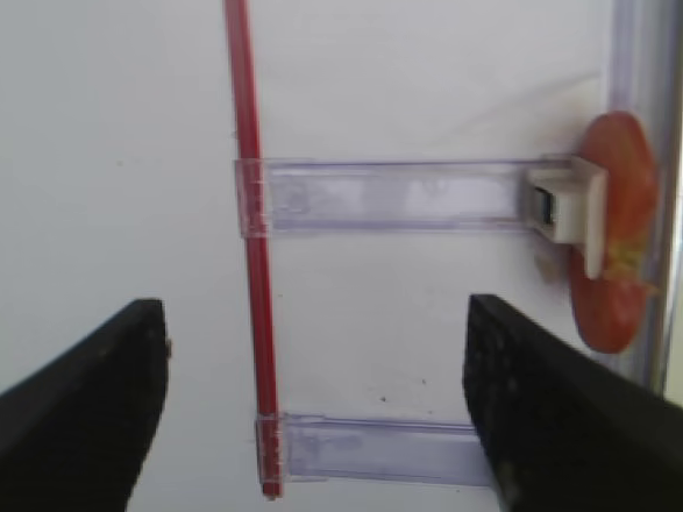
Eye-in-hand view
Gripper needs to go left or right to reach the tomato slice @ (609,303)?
Right
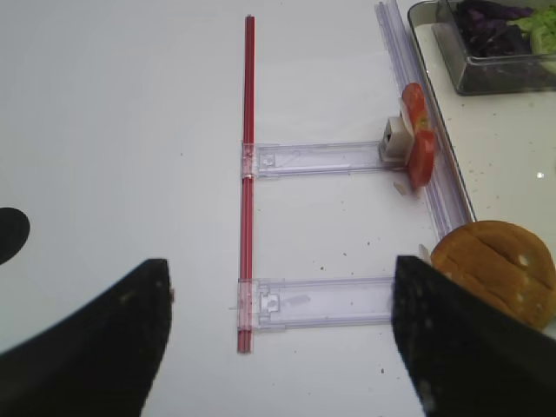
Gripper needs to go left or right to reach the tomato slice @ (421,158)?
Right
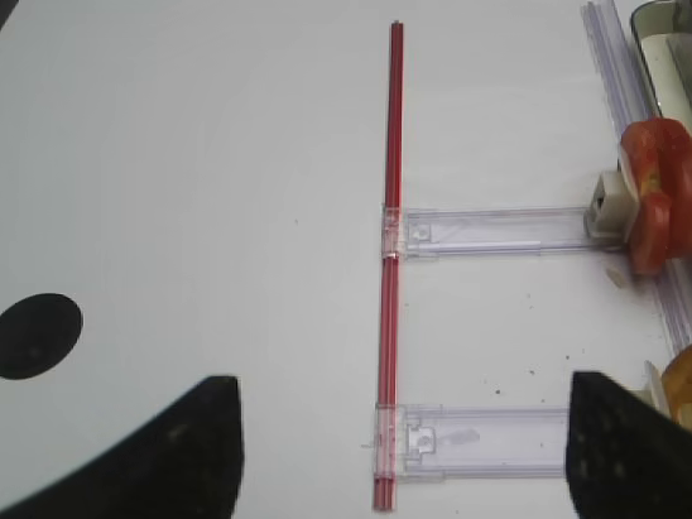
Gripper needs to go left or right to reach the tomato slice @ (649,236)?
Right
